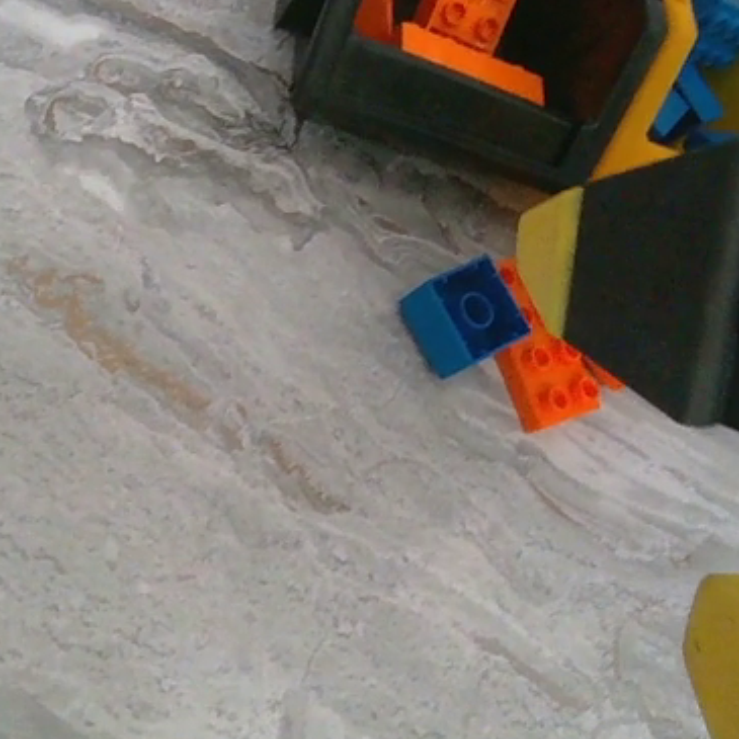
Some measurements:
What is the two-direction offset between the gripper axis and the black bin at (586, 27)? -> Right 4 in, then up 2 in
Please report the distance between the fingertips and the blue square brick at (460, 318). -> 7 in
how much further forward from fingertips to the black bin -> 10 in
